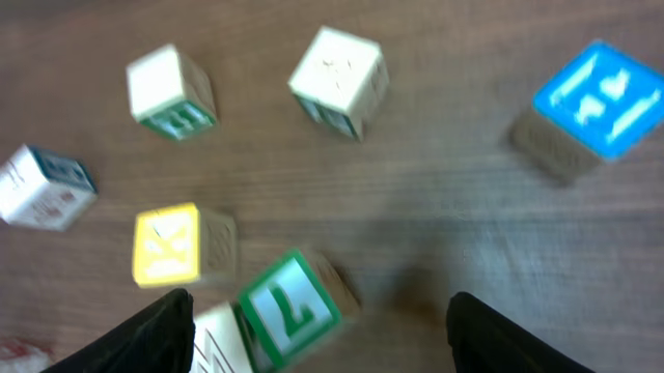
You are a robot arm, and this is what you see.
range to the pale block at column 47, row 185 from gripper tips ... 16.6 cm
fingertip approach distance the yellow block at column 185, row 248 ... 3.9 cm
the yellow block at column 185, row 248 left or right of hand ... Left
